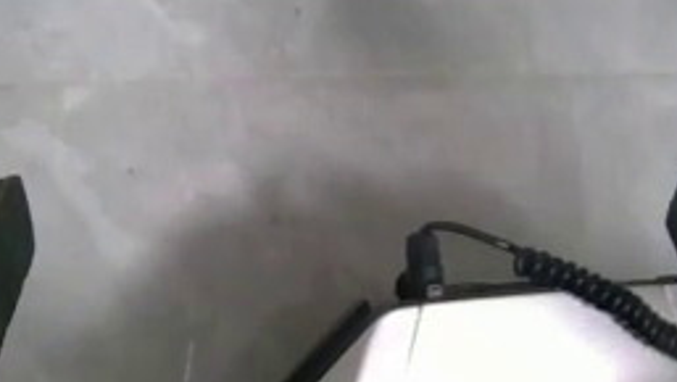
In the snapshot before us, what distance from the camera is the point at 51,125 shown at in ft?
2.40

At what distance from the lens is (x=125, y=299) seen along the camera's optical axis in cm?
72.4

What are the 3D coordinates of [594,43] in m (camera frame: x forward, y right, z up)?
(0.868, 0.249, 0.143)

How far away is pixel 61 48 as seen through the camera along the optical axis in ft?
2.45

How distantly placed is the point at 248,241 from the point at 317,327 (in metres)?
0.10

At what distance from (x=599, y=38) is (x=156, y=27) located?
0.43 metres

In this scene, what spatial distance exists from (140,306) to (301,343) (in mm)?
145

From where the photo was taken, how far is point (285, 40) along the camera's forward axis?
80.0 centimetres

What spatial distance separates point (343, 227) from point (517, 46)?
251 millimetres

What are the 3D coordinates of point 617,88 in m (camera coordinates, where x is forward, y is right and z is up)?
(0.865, 0.272, 0.099)

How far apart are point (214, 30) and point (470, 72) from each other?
24.5 cm

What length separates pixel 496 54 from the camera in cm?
84.4

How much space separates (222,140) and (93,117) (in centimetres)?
11.5

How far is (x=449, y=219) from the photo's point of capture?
803mm

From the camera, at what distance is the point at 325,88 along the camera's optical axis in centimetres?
79.9

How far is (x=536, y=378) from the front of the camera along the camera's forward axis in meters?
0.55

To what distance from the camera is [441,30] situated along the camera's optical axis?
0.84 meters

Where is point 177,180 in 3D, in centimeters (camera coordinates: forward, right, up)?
(75.3, -14.4, 0.8)
